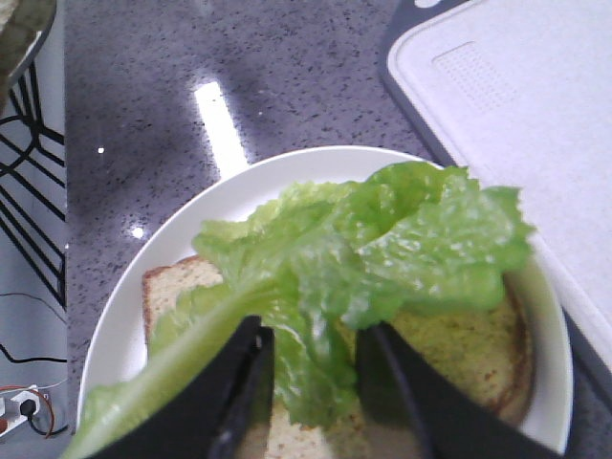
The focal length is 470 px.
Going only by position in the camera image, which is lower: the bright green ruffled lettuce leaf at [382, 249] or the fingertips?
the fingertips
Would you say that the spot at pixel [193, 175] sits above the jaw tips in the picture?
yes
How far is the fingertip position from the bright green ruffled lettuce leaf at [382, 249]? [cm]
3.1 centimetres
